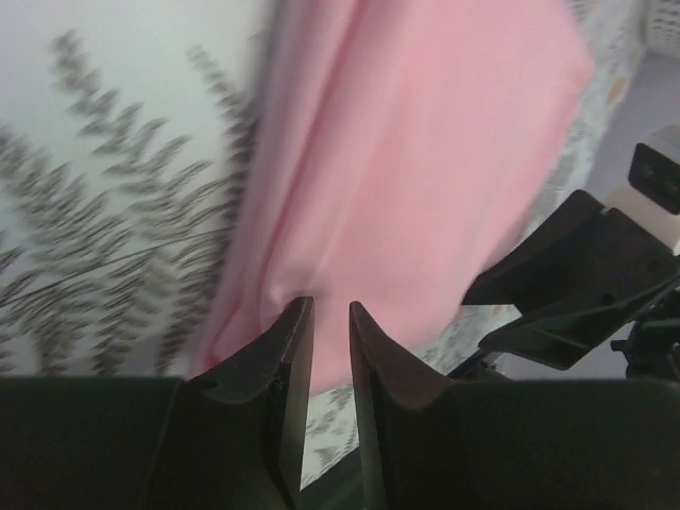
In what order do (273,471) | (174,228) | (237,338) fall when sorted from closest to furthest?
(273,471) < (174,228) < (237,338)

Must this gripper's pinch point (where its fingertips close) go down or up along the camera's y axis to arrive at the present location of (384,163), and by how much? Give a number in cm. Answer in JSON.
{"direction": "up", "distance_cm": 5.4}

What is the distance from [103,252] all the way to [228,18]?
0.07 metres

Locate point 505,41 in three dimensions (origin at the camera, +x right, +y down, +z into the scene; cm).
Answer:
(7.6, -9.5, 18.0)

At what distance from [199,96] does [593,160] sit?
0.70 metres

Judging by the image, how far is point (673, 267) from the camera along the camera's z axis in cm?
24.2

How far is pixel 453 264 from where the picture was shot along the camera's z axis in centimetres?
23.9

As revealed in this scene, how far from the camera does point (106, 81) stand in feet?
0.29

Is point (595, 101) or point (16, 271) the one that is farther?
point (595, 101)

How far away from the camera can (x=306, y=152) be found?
0.426 ft

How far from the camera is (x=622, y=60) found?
1.606 ft

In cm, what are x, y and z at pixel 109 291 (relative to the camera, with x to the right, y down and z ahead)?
(-5.8, 0.9, 10.8)

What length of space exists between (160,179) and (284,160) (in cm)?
3.6

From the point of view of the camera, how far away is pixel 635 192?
0.27 m

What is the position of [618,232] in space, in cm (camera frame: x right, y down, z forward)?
(19.0, -1.8, 27.3)

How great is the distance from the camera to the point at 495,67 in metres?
0.18

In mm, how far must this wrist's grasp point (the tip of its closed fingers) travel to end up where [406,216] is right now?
62

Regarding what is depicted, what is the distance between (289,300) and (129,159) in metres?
0.07

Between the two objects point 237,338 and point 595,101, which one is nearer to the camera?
point 237,338

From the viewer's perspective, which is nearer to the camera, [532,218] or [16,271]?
[16,271]

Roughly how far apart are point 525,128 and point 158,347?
0.719 ft

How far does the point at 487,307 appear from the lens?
46.7 centimetres

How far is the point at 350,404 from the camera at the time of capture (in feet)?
0.88

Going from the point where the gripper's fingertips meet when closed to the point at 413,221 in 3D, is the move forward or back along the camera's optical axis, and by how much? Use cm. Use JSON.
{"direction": "forward", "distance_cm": 4.3}

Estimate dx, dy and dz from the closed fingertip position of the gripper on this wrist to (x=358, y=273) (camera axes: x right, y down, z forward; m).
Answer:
(0.013, -0.012, 0.028)

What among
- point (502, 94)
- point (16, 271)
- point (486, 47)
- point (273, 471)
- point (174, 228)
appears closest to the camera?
point (273, 471)

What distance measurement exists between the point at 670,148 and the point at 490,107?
14.4 centimetres
